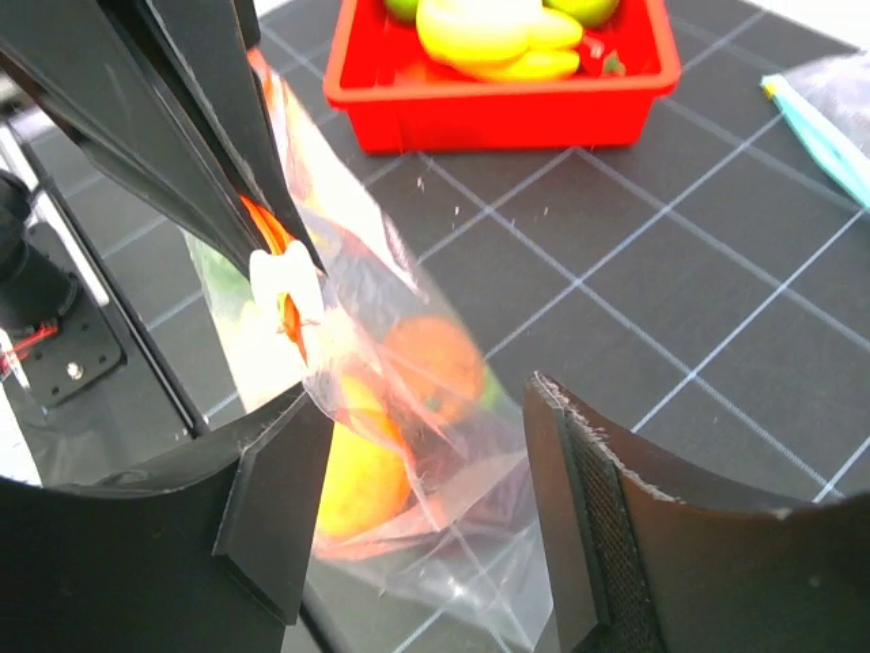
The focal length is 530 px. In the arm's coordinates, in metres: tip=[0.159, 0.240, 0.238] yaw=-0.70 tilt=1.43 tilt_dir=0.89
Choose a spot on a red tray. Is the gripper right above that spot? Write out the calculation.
Red tray: pixel (405, 102)
Going straight down, the gripper lands at: (470, 537)
Error right in the picture ≈ -0.041 m
Error up in the picture ≈ 0.325 m
Picture right, in the arm's axes = (cos(yaw), sin(yaw)) = (cos(-0.70), sin(-0.70)) = (0.765, -0.644)
Picture up, in the arm's axes = (-sin(yaw), cos(yaw)) = (0.644, 0.765)
Move = error right * picture right + error up * picture up = -0.041 * (0.765, -0.644) + 0.325 * (0.644, 0.765) = (0.178, 0.275) m
New position = tip + move = (0.159, 0.240) + (0.178, 0.275) = (0.337, 0.515) m
Distance to move = sqrt(0.178^2 + 0.275^2) = 0.328 m
Lined up (within 0.02 m)? 0.328 >= 0.02, so no
